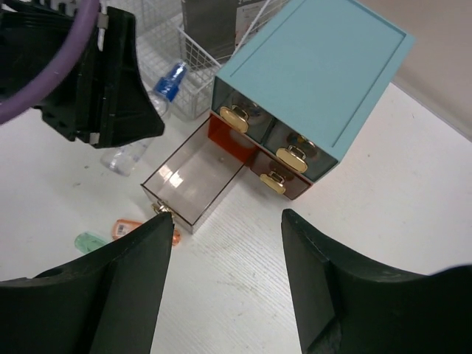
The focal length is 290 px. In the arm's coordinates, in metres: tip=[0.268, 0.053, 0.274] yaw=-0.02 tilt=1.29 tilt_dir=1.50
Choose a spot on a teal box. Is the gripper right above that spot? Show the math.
Teal box: pixel (313, 73)
Going straight down, the gripper lands at: (201, 270)
Offset right in the image ≈ 0.112 m
Offset up in the image ≈ 0.202 m
Image right, in the arm's axes = (cos(yaw), sin(yaw)) = (cos(-0.02), sin(-0.02)) = (1.000, -0.020)
Image up, in the arm's axes = (-sin(yaw), cos(yaw)) = (0.020, 1.000)
Move = offset right * image right + offset up * image up = 0.112 * (1.000, -0.020) + 0.202 * (0.020, 1.000) = (0.116, 0.200) m
Goal = tip + move = (0.268, 0.053) + (0.116, 0.200) = (0.384, 0.253) m
Distance to move = sqrt(0.116^2 + 0.200^2) = 0.231 m
Lined up (within 0.02 m)? 0.231 >= 0.02, so no
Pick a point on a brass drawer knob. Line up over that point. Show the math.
Brass drawer knob: pixel (274, 181)
Going straight down, the gripper lands at: (201, 270)
Offset right in the image ≈ 0.089 m
Offset up in the image ≈ 0.109 m
Image right, in the arm's axes = (cos(yaw), sin(yaw)) = (cos(-0.02), sin(-0.02)) = (1.000, -0.020)
Image up, in the arm's axes = (-sin(yaw), cos(yaw)) = (0.020, 1.000)
Move = offset right * image right + offset up * image up = 0.089 * (1.000, -0.020) + 0.109 * (0.020, 1.000) = (0.091, 0.107) m
Goal = tip + move = (0.268, 0.053) + (0.091, 0.107) = (0.359, 0.160) m
Distance to move = sqrt(0.091^2 + 0.107^2) = 0.140 m
Lined up to begin with (within 0.02 m)? 0.140 >= 0.02, so no
